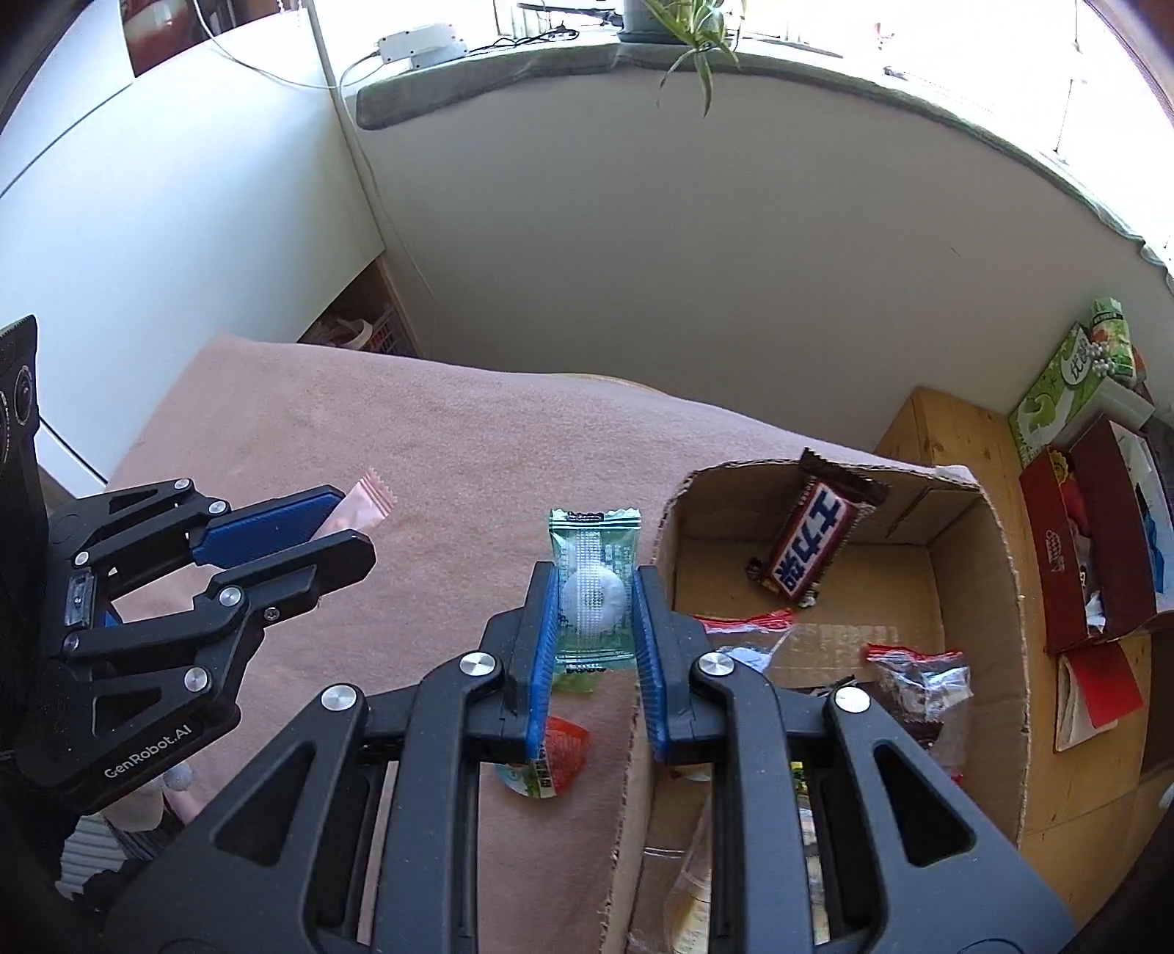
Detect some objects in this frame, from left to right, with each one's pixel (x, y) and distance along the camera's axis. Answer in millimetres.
red snack packet: [562, 754]; 165 mm
clear plastic snack packet: [753, 641]; 164 mm
brown chocolate bar: [833, 498]; 163 mm
clear plastic snack packet: [929, 695]; 137 mm
cardboard box: [930, 569]; 196 mm

